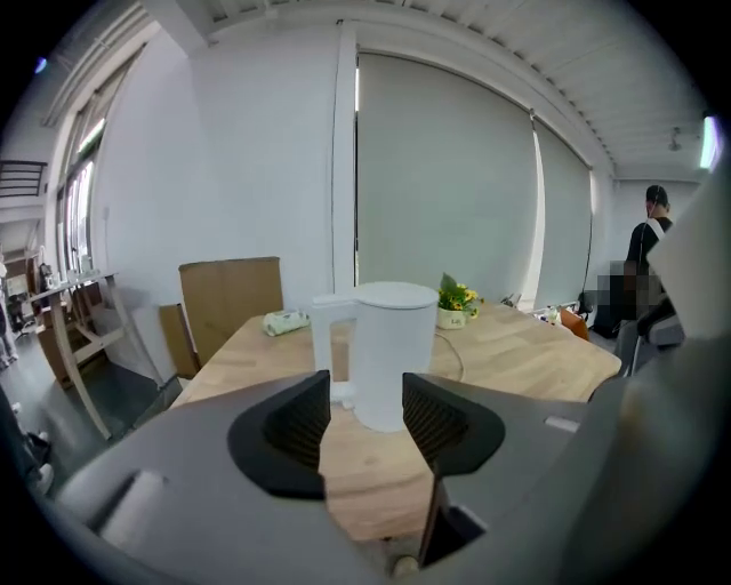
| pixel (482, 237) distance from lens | 106 cm |
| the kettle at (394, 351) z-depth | 22 cm |
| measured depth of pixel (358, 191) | 88 cm |
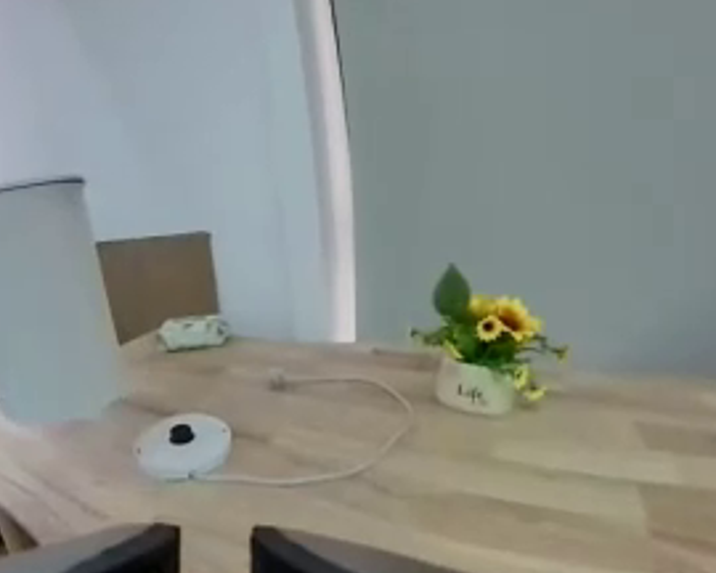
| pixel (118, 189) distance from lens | 119 cm |
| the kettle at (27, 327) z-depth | 25 cm |
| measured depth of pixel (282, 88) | 92 cm |
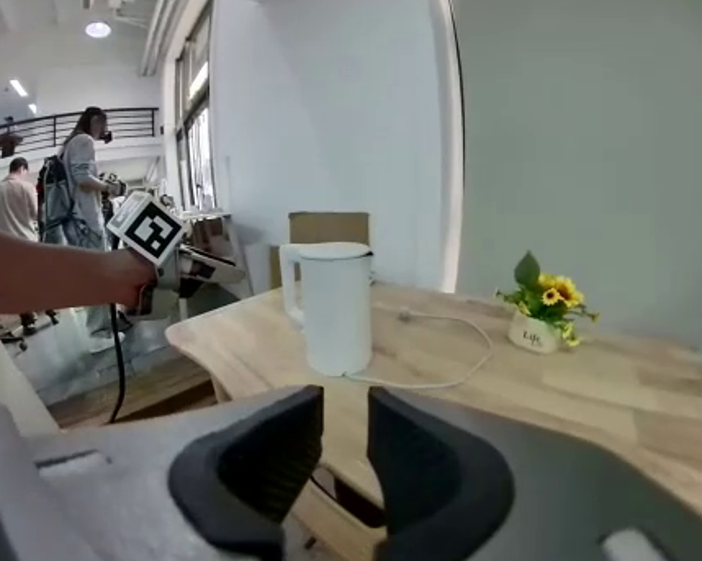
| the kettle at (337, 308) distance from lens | 43 cm |
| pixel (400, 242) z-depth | 104 cm |
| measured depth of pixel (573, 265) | 72 cm |
